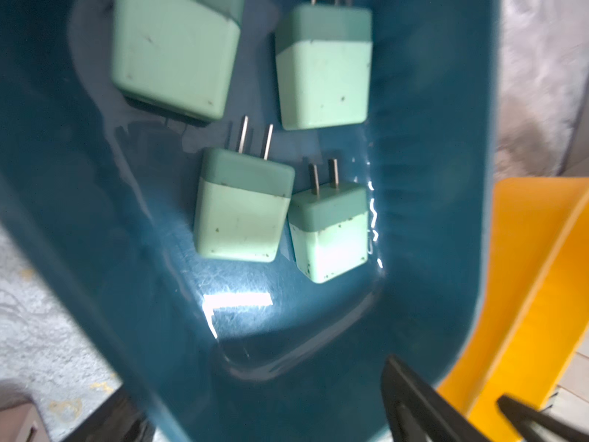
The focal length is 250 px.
blue tray in frame - 1
the point at column 373, row 330 distance from viewpoint - 17.6 cm
estimated depth of the point at column 364, row 104 - 12.5 cm
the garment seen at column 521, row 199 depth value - not in the image
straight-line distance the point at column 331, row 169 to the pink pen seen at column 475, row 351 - no pink pen in this image
